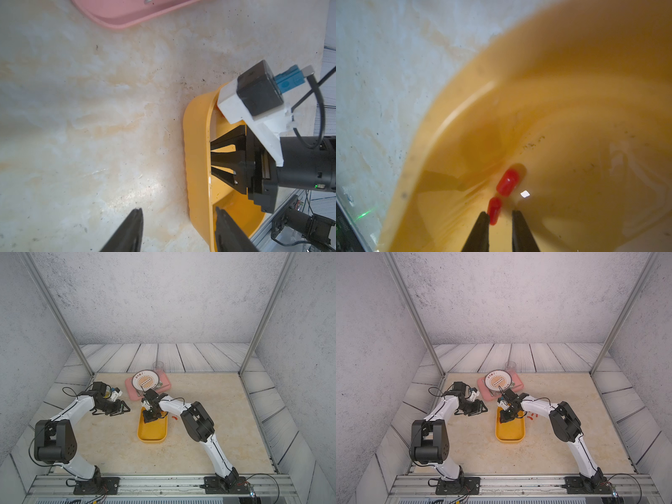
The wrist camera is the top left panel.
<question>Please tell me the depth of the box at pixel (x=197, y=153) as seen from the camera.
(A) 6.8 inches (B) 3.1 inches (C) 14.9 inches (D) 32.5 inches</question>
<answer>A</answer>
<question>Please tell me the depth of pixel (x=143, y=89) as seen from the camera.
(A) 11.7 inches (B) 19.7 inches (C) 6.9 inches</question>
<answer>C</answer>
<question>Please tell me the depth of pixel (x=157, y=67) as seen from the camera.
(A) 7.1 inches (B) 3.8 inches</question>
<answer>A</answer>
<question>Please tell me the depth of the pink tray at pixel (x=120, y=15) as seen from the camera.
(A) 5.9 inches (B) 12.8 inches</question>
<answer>A</answer>
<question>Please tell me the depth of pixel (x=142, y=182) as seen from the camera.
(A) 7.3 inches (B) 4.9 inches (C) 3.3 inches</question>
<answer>A</answer>
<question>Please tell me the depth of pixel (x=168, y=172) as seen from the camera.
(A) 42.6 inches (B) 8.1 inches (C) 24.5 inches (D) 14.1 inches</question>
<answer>B</answer>
